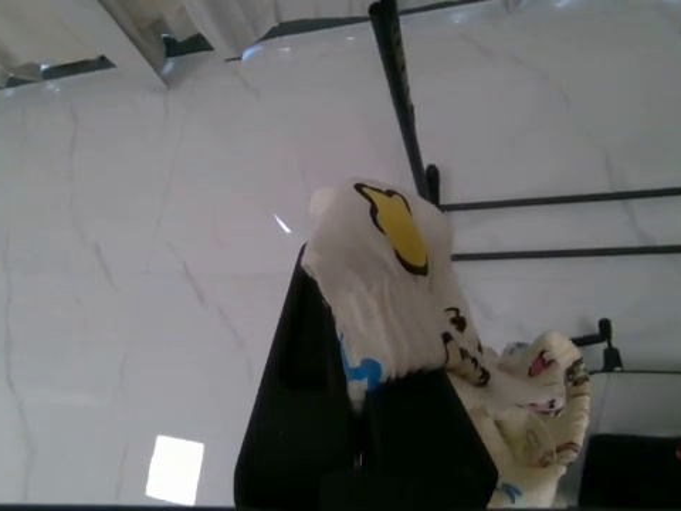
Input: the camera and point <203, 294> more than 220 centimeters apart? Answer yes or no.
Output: No
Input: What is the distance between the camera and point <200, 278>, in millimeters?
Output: 1375 millimeters
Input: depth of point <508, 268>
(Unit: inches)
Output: 46.0 inches
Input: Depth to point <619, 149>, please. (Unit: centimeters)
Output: 120.7 centimeters
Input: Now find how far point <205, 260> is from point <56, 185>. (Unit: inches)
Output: 31.2 inches
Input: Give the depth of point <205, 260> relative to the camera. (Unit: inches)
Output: 54.9 inches
